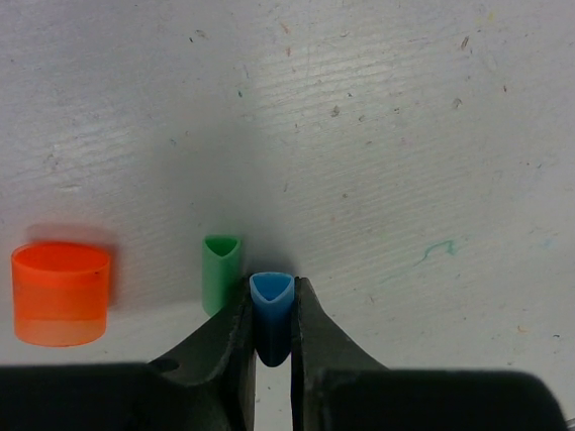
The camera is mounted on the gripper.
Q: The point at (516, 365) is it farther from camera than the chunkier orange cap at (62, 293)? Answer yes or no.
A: yes
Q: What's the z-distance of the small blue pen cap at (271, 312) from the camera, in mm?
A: 115mm
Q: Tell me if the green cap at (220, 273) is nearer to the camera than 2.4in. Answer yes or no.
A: no
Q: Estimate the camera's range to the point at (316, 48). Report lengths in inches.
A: 4.3in
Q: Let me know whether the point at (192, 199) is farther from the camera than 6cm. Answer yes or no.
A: yes
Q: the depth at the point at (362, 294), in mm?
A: 167mm
